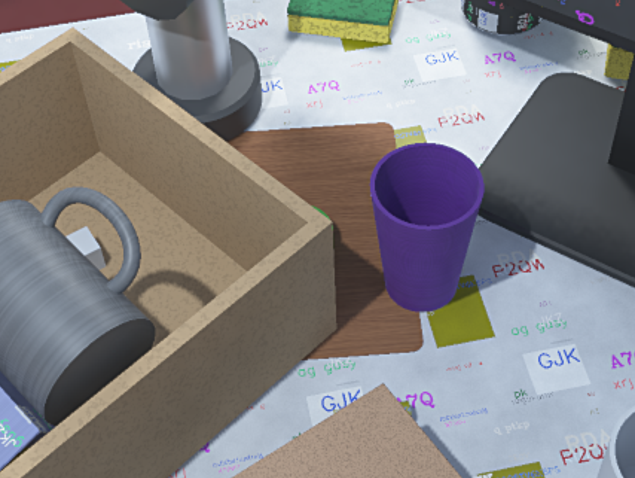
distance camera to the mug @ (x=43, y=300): 64.3 centimetres
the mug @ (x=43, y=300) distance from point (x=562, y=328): 36.1 centimetres
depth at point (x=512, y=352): 79.6 centimetres
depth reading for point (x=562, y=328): 80.6 centimetres
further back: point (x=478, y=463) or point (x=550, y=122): point (x=550, y=122)
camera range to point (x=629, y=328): 80.4 centimetres
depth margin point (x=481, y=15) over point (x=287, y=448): 30.8 centimetres
